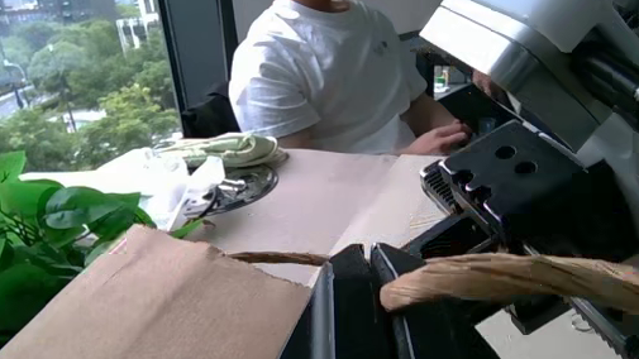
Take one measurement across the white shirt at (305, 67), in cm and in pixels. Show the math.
Physical size ≈ 36.7 cm
Endpoints: (235, 52), (422, 93)
Size in the image = √((422 - 235)² + (93 - 52)²) = 191 px
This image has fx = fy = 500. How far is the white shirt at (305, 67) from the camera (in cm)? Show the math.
Distance = focal length · physical size / size in the image = 500 · 36.7 / 191 = 96.1 cm
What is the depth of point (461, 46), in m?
0.114
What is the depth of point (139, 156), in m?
0.704
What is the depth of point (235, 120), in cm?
91.3
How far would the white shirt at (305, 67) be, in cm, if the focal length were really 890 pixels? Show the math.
Distance = focal length · physical size / size in the image = 890 · 36.7 / 191 = 171.0 cm
